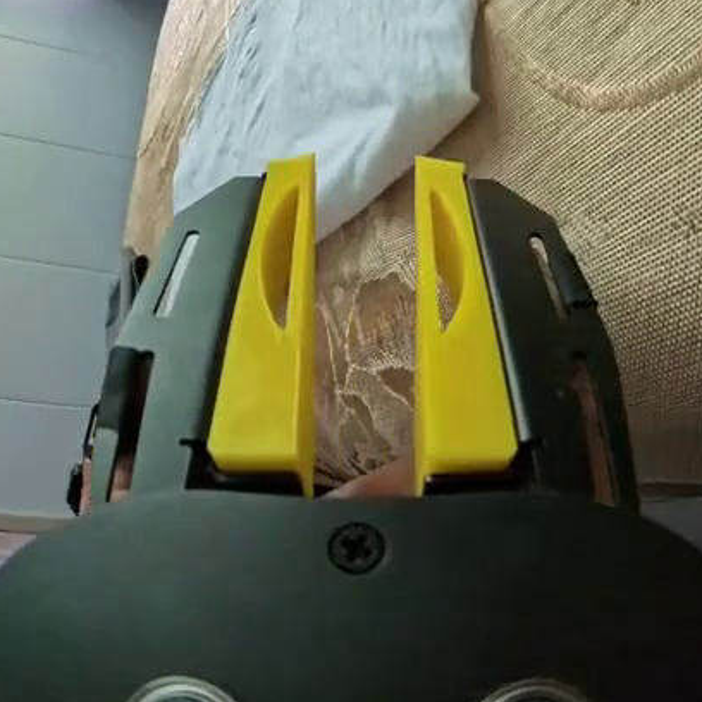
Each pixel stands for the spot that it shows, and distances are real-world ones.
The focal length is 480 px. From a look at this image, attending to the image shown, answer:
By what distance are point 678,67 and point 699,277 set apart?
0.263 feet

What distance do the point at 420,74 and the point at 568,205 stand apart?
13.8 centimetres

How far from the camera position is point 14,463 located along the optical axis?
2132 mm

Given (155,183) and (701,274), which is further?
(155,183)

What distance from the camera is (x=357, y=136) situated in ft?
1.05

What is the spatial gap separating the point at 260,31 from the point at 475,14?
428 mm

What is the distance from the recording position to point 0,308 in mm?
2134

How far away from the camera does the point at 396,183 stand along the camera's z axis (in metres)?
0.29

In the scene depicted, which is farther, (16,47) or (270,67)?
(16,47)

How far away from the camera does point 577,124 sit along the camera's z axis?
0.18 meters

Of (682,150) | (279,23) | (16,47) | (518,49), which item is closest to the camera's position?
(682,150)

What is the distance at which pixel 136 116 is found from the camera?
8.226 feet

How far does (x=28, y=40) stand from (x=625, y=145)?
11.022 feet

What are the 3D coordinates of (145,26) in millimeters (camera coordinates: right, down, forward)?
(-1447, -2057, 2542)

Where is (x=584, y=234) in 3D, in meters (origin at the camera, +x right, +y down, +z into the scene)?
(0.098, -0.044, 0.184)

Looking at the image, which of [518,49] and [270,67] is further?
[270,67]

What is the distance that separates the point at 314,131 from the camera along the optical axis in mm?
384

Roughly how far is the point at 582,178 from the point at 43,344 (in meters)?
2.65

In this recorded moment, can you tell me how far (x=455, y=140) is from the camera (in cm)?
25.1

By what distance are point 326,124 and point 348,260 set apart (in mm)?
126

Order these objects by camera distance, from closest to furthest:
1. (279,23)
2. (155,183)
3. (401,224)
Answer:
(401,224) → (279,23) → (155,183)

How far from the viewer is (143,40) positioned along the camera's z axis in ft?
8.31

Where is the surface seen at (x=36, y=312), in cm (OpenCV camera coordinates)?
(-161.5, -9.3, 222.8)
